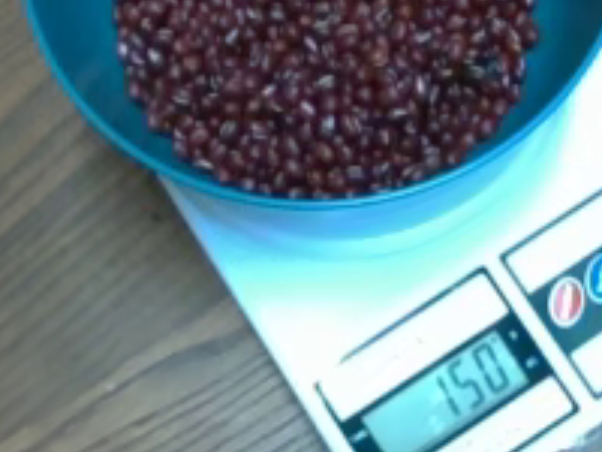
Who's closer to the camera, the spot at [106, 164] or the spot at [588, 16]?
A) the spot at [588, 16]
B) the spot at [106, 164]
Answer: A
distance camera the spot at [525, 25]
A) 139.2 centimeters
B) 31.1 centimeters
C) 65.8 centimeters
Answer: B
The spot at [133, 450]: more than 20 centimeters from the lens or not?
A) Yes
B) No
Answer: A
What's the distance to the spot at [305, 4] from the camera position?
A) 17.6 centimeters
B) 31.2 centimeters
Answer: B
